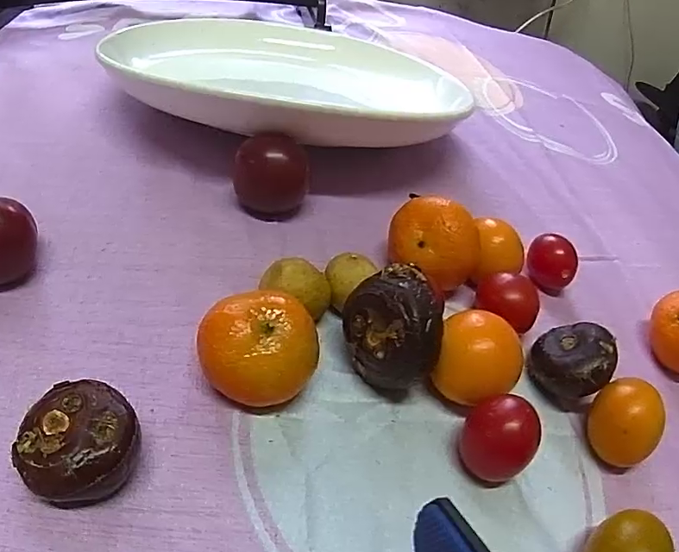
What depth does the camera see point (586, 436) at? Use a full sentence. Seen from the camera, point (586, 436) lies at a depth of 21.4 centimetres.
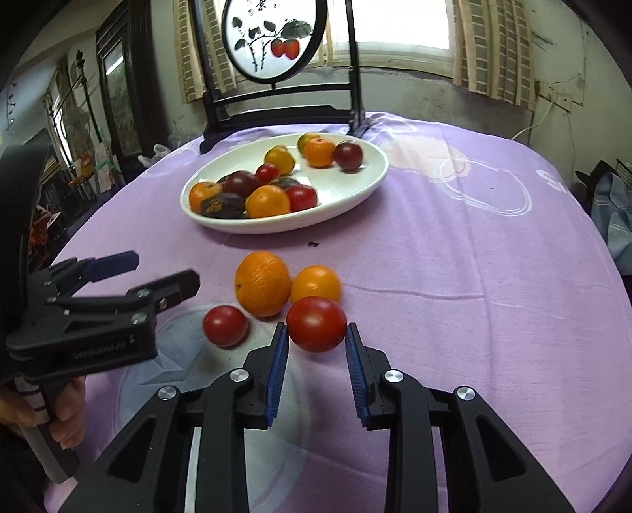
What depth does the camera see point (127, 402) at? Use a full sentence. Seen from the camera, point (127, 402) lies at a depth of 12.2 centimetres.
